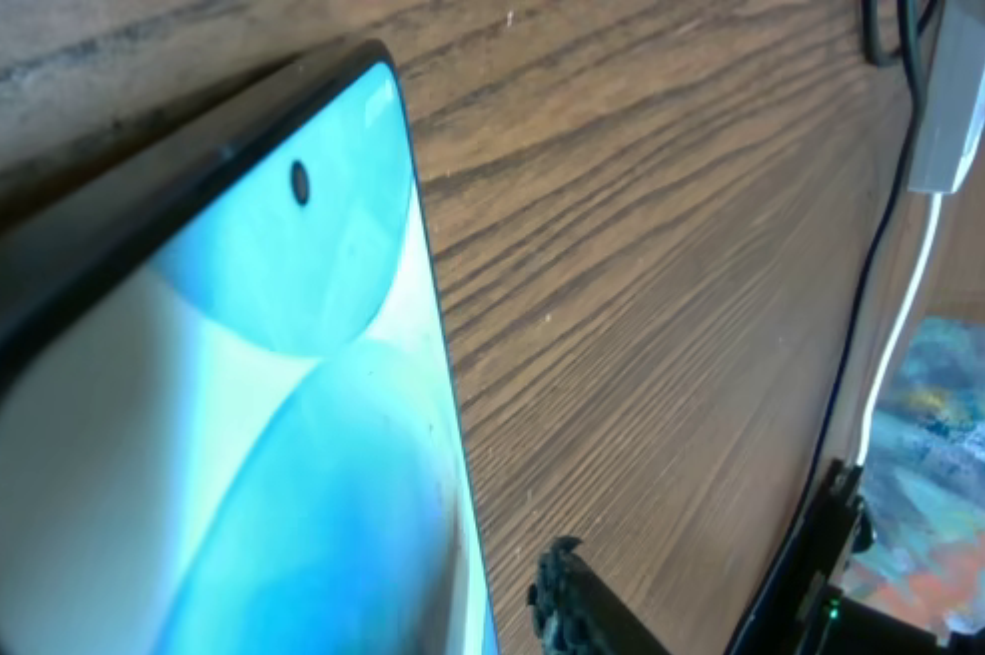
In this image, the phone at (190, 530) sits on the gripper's left.
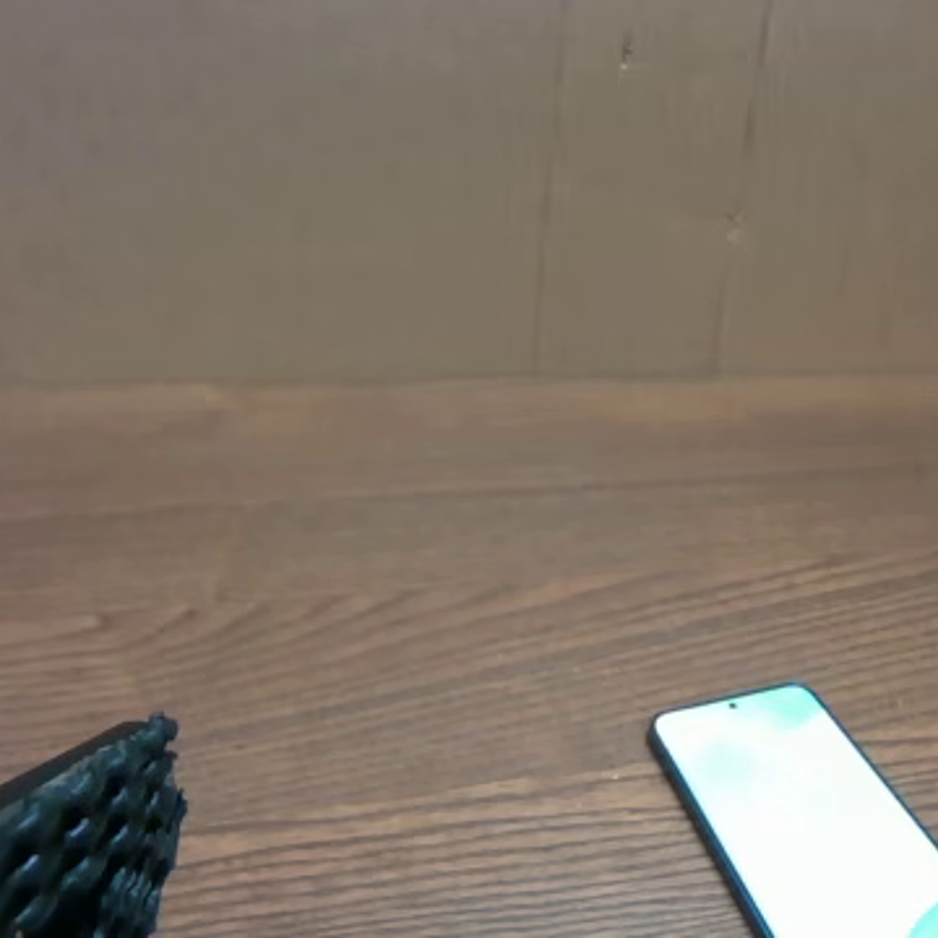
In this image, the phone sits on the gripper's right.
